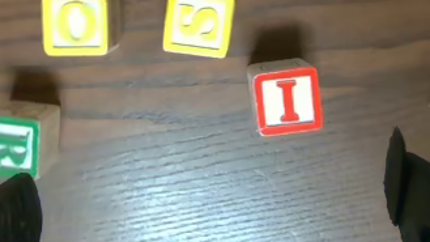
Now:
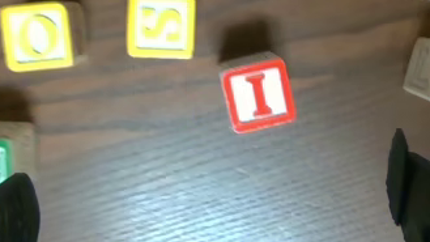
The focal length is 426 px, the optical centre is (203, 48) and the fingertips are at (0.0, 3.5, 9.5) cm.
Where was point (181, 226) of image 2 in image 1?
[194, 222]
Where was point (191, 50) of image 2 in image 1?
[225, 50]
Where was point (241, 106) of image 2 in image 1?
[269, 110]
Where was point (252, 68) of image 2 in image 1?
[285, 74]
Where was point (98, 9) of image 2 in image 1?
[134, 0]
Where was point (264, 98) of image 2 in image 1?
[293, 105]
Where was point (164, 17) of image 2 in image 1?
[201, 16]
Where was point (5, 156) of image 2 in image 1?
[33, 136]
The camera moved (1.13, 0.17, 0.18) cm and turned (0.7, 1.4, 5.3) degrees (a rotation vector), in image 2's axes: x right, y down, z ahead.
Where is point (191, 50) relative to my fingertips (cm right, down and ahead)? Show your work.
Same point in image 1: (225, 50)
Lens distortion: small
With the camera's turn undone = (225, 50) rotated by (-0.7, -1.4, -5.3) degrees = (215, 54)
Shift in x = 215 - 191 = 24 px
Pixels from centre = 215 - 203 = 12 px
Depth = (focal length * move right - pixels from centre * move ahead) / shift = (426 * 1.13 - 12 * 0.18) / 24 = (481.38 - 2.16) / 24 = 479.22 / 24 = 20.0 cm
Right of the camera = (x - centre x) * depth / focal length = (191 - 203) * 20.0 / 426 = -0.6 cm
Down from the camera = (y - centre y) * depth / focal length = (50 - 48) * 20.0 / 426 = 0.1 cm
Offset = (right, down, depth) - fingertips = (-0.6, 0.1, 20.0) - (0.0, 3.5, 9.5) = (-0.6, -3.4, 10.5) cm
Is that point where the fingertips would close? no
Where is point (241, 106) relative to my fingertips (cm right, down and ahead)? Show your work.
Same point in image 1: (269, 110)
Lens distortion: small
With the camera's turn undone = (269, 110) rotated by (-0.7, -1.4, -5.3) degrees = (264, 109)
Shift in x = 264 - 241 = 23 px
Pixels from centre = 264 - 203 = 61 px
Depth = (focal length * move right - pixels from centre * move ahead) / shift = (426 * 1.13 - 61 * 0.18) / 23 = (481.38 - 10.98) / 23 = 470.4 / 23 = 20.5 cm
Right of the camera = (x - centre x) * depth / focal length = (241 - 203) * 20.5 / 426 = 1.8 cm
Down from the camera = (y - centre y) * depth / focal length = (106 - 48) * 20.5 / 426 = 2.8 cm
Offset = (right, down, depth) - fingertips = (1.8, 2.8, 20.5) - (0.0, 3.5, 9.5) = (1.8, -0.7, 11.0) cm
Is that point where the fingertips would close? no
